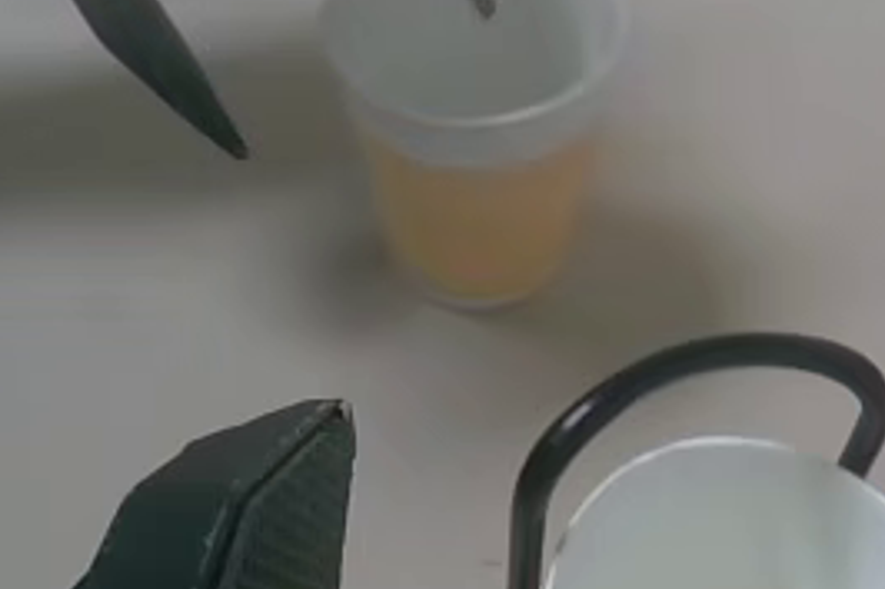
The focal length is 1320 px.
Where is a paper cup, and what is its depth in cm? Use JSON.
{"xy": [510, 138], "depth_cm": 30.7}
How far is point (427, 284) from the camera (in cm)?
37.2
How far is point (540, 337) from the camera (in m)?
0.36
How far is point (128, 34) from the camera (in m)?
0.30
